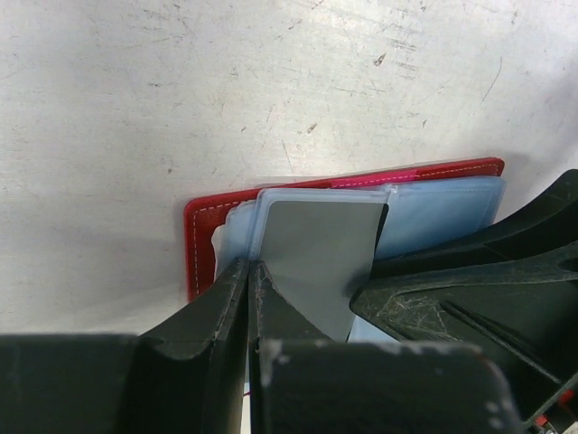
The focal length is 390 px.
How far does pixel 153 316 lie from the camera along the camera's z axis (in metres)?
0.147

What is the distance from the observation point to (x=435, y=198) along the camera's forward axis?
0.183 m

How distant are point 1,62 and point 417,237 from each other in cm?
17.0

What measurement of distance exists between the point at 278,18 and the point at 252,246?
7.7 centimetres

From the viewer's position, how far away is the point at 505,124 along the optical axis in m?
0.193

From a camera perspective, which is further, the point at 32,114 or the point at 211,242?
the point at 211,242

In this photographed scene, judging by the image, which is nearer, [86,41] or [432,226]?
[86,41]

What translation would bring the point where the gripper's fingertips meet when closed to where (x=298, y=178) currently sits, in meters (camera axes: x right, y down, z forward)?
(0.019, -0.033, 0.000)

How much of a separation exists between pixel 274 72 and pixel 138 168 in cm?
5.2

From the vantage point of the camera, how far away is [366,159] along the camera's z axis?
16.1 centimetres

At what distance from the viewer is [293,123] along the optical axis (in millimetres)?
137

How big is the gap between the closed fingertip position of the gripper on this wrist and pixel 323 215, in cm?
3.6

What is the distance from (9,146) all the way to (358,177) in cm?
12.0

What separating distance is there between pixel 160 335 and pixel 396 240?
132 millimetres

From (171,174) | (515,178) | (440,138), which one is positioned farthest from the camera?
(515,178)

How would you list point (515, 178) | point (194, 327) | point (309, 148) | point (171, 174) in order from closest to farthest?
point (194, 327), point (171, 174), point (309, 148), point (515, 178)

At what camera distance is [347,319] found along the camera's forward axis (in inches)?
7.37

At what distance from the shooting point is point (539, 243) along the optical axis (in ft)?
0.583

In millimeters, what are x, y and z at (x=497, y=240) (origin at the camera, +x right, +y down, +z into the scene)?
(93, 11, 180)

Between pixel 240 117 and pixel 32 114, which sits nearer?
pixel 32 114

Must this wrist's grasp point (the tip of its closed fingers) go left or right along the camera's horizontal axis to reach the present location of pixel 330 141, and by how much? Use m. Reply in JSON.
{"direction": "right", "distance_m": 0.031}

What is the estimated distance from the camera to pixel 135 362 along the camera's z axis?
31 mm

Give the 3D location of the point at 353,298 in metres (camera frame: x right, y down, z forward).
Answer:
(0.027, 0.035, 0.167)

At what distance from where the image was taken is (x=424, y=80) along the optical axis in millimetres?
156

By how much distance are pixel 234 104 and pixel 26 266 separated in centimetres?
8.2

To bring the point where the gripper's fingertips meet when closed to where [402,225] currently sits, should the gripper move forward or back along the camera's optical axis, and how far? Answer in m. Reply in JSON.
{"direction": "forward", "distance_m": 0.032}

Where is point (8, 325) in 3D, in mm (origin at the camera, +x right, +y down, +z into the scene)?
(-92, 36, 120)
